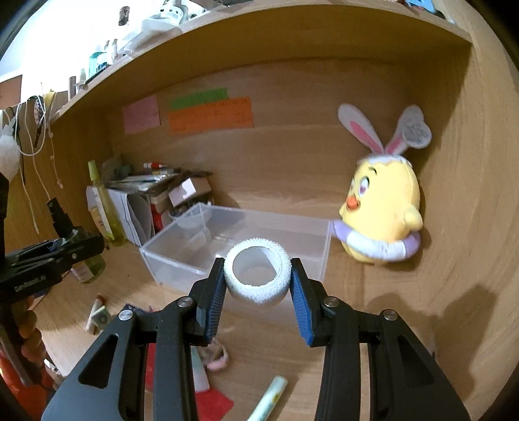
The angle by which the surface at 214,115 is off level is 90°.
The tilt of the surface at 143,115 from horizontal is 90°.
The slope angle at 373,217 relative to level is 61°.
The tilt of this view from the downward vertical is 63°.
